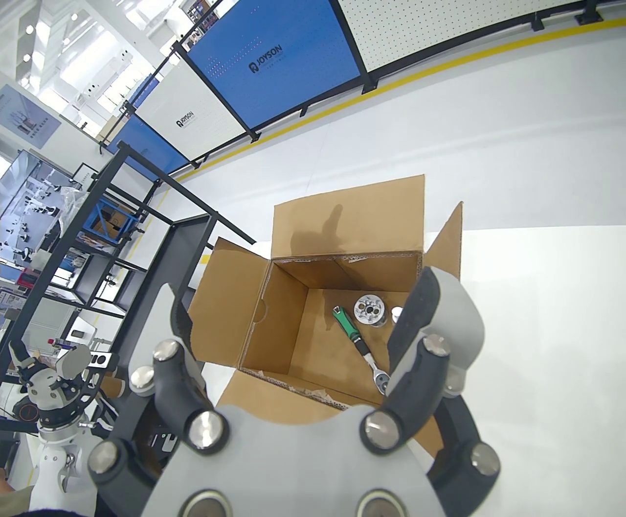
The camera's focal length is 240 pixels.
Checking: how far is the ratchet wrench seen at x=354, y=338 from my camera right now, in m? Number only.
0.47
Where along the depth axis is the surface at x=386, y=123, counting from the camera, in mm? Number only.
1688
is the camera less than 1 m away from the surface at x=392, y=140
nope
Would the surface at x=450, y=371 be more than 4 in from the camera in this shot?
nope
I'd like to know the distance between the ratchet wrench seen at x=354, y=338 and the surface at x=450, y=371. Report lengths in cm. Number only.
41
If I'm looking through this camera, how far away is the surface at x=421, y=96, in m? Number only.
1.62
